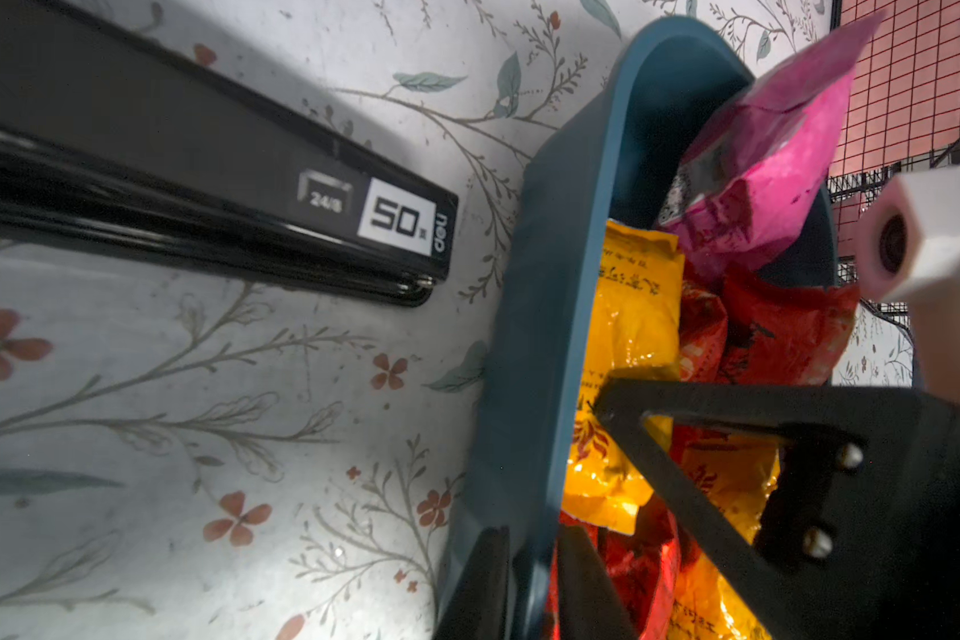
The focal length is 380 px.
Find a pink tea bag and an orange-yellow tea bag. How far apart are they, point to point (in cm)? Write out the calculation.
Pink tea bag: at (758, 157), depth ~ 12.0 cm
Orange-yellow tea bag: at (633, 347), depth ~ 13.3 cm
Difference across the image ~ 6.7 cm
Depth difference = 13.3 - 12.0 = 1.3 cm
Straight-line distance = sqrt(difference across the image**2 + depth difference**2) = sqrt(6.7**2 + 1.3**2) = 6.8 cm
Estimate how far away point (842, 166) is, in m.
0.330
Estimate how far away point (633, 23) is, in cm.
20.1
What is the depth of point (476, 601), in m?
0.069
